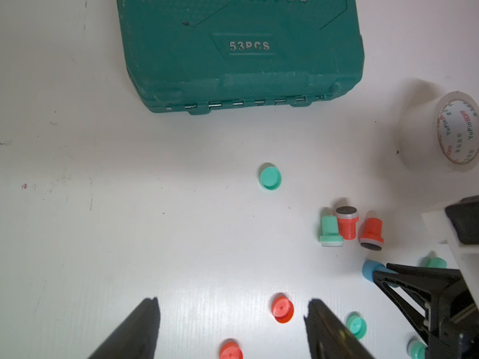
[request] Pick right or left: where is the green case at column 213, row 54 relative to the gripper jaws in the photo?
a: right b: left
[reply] b
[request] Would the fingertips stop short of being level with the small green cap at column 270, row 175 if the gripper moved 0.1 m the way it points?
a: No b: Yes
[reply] b
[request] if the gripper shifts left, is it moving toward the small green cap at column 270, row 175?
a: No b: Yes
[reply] a
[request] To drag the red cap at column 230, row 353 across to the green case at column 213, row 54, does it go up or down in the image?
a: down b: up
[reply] b
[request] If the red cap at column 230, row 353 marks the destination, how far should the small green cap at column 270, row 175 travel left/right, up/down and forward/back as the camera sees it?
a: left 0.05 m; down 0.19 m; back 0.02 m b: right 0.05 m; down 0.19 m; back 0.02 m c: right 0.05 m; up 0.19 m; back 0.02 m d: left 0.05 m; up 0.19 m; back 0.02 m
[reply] a
